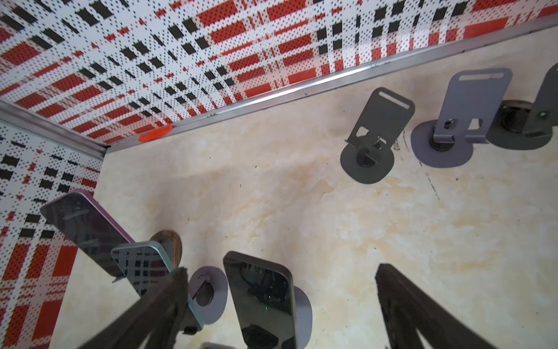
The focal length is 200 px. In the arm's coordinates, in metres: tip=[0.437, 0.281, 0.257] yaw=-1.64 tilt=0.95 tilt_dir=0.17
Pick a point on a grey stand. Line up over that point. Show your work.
Grey stand: at (442, 138)
Where the gripper would land: (330, 274)
Gap right in the picture: about 0.175 m
Gap up in the picture: about 0.155 m
Picture right, in the arm's axes = (cos(yaw), sin(yaw)) = (cos(-1.64), sin(-1.64)) = (-0.069, -0.998)
Picture up, in the arm's axes = (-sin(yaw), cos(yaw)) = (0.998, -0.069)
Move = gap right * picture right + gap up * picture up = 0.175 * (-0.069, -0.998) + 0.155 * (0.998, -0.069) = (0.143, -0.185) m
New position = tip + move = (0.437, 0.281) + (0.143, -0.185) = (0.580, 0.096) m
Distance to move = sqrt(0.143^2 + (-0.185)^2) = 0.234 m
Lined up before the move (within 0.02 m)? 0.234 >= 0.02, so no
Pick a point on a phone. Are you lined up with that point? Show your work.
Phone: at (260, 280)
Where the gripper would land: (330, 274)
Gap right in the picture: about -0.048 m
Gap up in the picture: about -0.003 m
Picture right, in the arm's axes = (cos(yaw), sin(yaw)) = (cos(-1.64), sin(-1.64)) = (-0.069, -0.998)
Picture up, in the arm's axes = (-sin(yaw), cos(yaw)) = (0.998, -0.069)
Move = gap right * picture right + gap up * picture up = -0.048 * (-0.069, -0.998) + (-0.003) * (0.998, -0.069) = (0.000, 0.048) m
New position = tip + move = (0.437, 0.281) + (0.000, 0.048) = (0.437, 0.329) m
Distance to move = sqrt(0.000^2 + 0.048^2) = 0.048 m
Lined up (within 0.02 m)? 0.048 >= 0.02, so no
